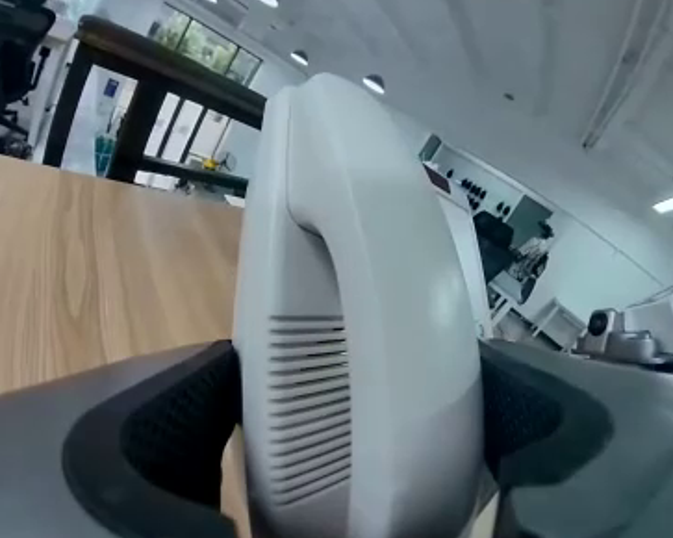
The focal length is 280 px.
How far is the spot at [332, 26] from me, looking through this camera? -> Its depth is about 468 cm.
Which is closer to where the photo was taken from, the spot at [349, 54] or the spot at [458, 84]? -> Going with the spot at [458, 84].
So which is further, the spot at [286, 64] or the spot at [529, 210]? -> The more distant is the spot at [286, 64].
